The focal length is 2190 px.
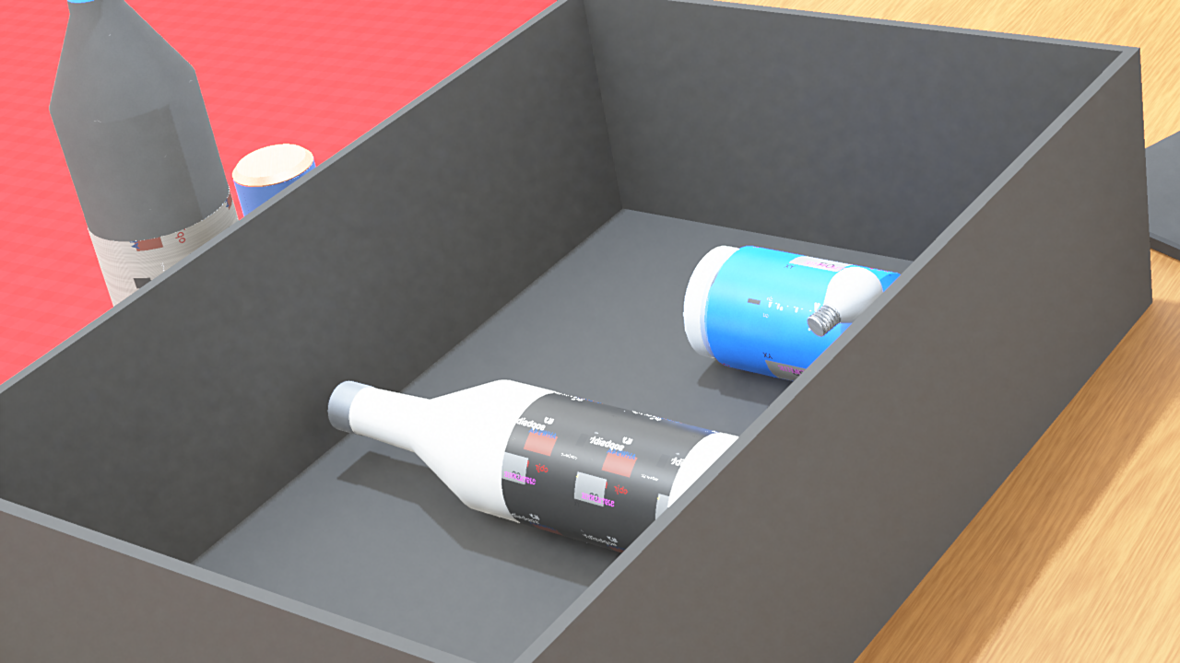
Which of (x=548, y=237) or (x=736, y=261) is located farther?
(x=548, y=237)

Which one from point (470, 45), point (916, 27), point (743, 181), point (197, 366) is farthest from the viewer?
point (470, 45)

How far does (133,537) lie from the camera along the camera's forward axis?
122.3 cm

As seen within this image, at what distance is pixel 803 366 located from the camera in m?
1.272

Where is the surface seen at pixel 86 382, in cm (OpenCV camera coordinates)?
(-27.0, 2.7, 117.4)

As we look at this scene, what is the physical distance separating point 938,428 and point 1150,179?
0.394 meters

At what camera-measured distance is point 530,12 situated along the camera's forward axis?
4266 mm

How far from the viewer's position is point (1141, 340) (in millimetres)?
1296

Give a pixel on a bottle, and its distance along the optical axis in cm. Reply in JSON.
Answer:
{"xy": [540, 454], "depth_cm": 117.8}

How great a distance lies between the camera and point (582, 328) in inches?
55.70

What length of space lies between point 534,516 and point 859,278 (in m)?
0.224

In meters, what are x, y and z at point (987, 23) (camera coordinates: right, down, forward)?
(0.312, -0.242, 1.715)

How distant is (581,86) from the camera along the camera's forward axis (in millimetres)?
1483

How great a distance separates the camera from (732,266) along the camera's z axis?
4.269 feet

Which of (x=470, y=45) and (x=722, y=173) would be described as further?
(x=470, y=45)

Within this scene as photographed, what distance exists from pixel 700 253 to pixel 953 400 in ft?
1.216

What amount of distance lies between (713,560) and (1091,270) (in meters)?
0.387

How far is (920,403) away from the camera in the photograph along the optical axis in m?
1.101
